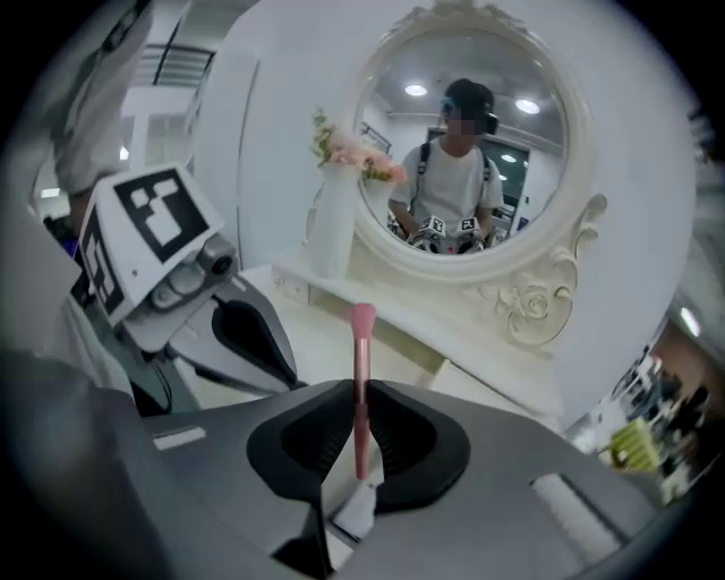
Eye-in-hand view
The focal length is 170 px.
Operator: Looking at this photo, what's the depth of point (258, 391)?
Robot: About 10.7 centimeters from the camera.
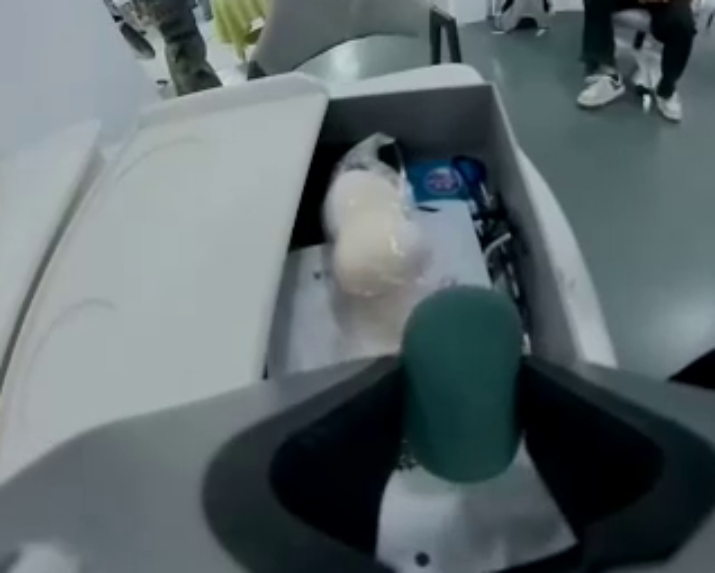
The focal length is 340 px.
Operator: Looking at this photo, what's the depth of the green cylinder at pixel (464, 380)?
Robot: About 9.7 centimeters from the camera.
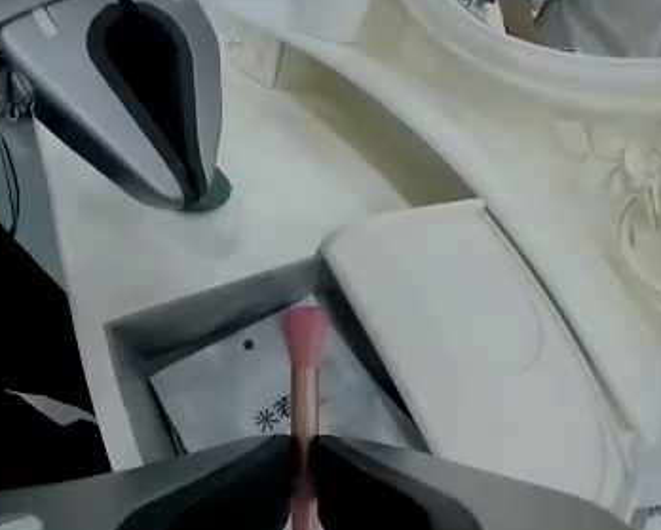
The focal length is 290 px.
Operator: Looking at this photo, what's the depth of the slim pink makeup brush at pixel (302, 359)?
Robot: About 11.9 centimeters from the camera.
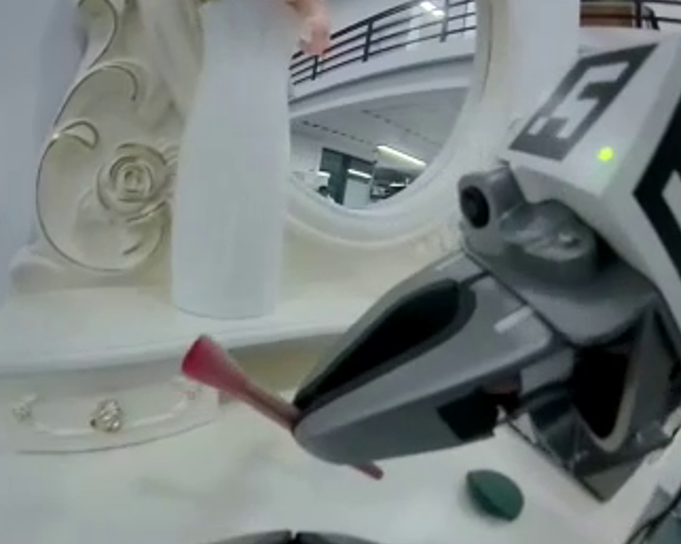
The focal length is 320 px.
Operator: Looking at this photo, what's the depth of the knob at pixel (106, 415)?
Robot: About 16.3 centimeters from the camera.
